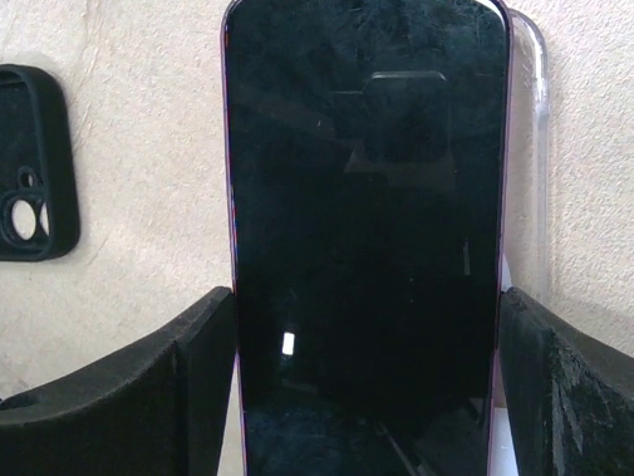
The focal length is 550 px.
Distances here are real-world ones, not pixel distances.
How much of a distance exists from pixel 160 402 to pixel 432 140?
0.08 metres

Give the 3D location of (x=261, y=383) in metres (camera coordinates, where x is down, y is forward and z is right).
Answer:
(0.040, 0.153, -0.015)

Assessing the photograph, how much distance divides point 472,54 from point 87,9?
151 mm

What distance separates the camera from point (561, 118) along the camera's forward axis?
0.14 metres

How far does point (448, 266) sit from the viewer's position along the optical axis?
137 mm

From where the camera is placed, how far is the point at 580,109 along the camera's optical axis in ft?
0.44

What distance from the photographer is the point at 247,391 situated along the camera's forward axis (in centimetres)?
15.5

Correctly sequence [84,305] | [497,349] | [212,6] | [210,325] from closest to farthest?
1. [210,325]
2. [497,349]
3. [212,6]
4. [84,305]

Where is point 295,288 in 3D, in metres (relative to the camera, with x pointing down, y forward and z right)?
(0.013, 0.146, -0.005)

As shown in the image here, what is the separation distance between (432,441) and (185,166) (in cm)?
12.3

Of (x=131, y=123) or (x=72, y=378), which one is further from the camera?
(x=131, y=123)

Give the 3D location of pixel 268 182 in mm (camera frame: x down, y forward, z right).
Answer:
(-14, 143, -12)

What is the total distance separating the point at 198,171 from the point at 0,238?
4.15 inches

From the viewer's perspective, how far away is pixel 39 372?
0.25 m

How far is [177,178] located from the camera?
7.86 inches

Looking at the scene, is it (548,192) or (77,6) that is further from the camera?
(77,6)

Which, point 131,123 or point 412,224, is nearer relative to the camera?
point 412,224

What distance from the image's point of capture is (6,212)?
23.8 cm

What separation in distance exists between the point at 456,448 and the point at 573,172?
0.08m

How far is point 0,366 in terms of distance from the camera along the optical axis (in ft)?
0.87

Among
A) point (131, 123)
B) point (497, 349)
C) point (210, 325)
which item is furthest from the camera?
point (131, 123)

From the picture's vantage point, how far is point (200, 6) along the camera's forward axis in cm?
18.5

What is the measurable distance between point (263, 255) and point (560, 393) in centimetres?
8.2
